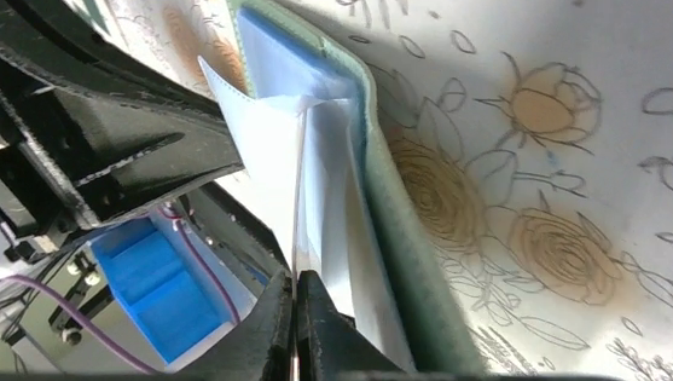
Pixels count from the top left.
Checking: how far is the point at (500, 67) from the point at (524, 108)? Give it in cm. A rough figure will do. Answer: 1 cm
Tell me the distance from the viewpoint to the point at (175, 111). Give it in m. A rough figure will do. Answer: 0.20 m
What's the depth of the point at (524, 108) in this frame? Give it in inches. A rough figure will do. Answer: 4 in
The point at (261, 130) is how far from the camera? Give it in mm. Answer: 178 mm
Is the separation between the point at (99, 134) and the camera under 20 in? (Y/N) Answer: Y
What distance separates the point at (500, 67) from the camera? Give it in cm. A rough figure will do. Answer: 11 cm
